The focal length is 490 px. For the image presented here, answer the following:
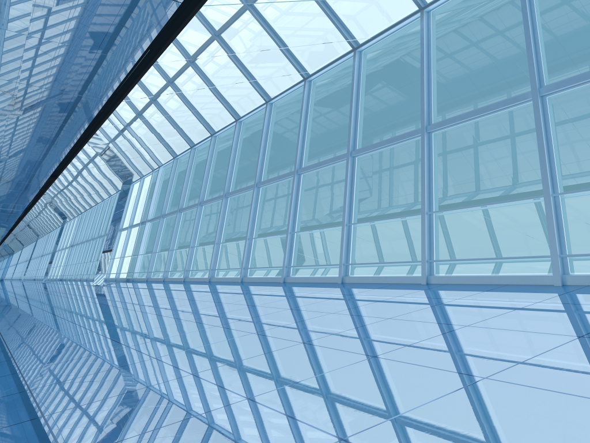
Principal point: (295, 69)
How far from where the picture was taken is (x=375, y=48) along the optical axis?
5394cm

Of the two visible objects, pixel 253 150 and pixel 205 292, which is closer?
pixel 205 292

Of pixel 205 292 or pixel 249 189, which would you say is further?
pixel 249 189

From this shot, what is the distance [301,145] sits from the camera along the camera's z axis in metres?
11.4

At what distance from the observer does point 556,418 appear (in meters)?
2.11

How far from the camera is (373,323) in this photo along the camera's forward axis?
15.2ft

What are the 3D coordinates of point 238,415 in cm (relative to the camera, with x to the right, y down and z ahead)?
(-31, 191, 270)

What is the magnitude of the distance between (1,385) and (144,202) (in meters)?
17.6

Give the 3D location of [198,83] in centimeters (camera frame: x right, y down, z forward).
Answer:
(-184, 28, 928)

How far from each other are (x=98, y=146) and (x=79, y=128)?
228cm

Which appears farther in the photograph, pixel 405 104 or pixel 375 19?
pixel 405 104

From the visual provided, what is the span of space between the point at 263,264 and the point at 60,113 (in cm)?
2773

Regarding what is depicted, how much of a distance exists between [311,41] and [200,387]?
20.3 feet

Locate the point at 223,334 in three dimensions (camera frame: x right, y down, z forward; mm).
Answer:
(-756, 2810, 5180)

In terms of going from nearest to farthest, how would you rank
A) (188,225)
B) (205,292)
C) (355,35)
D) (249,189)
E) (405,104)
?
(355,35), (205,292), (249,189), (188,225), (405,104)

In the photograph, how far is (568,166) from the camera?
55536mm

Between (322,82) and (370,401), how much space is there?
45.8m

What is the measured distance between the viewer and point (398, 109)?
5194cm

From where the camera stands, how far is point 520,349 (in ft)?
10.5

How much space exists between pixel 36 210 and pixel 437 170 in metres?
39.2

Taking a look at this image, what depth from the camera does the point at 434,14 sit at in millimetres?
58234

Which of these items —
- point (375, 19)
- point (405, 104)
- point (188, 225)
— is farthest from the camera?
point (405, 104)

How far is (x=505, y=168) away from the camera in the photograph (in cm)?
5429
